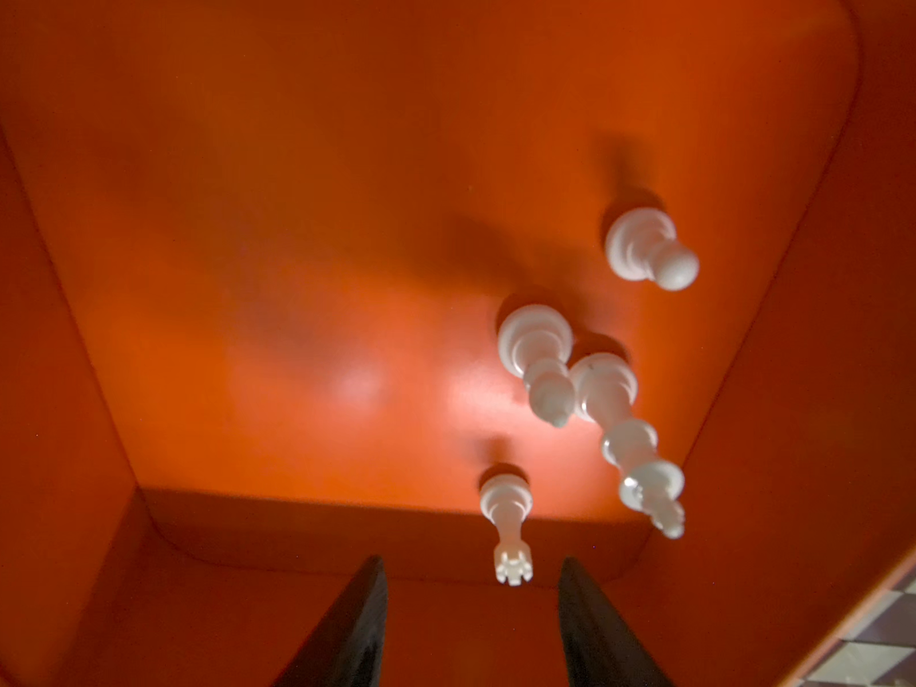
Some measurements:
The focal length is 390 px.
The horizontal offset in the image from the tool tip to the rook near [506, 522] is 0.012 m right.
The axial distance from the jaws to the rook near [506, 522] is 0.023 m.
